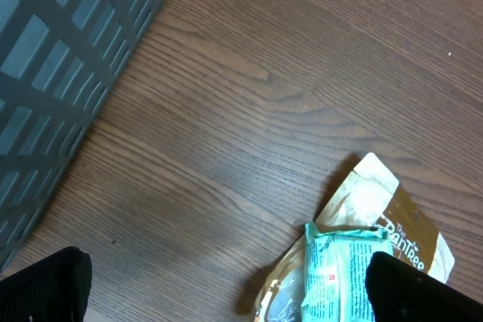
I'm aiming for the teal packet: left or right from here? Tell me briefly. Right, as far as I can tell.
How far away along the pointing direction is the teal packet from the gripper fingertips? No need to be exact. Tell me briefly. Approximately 0.12 m.
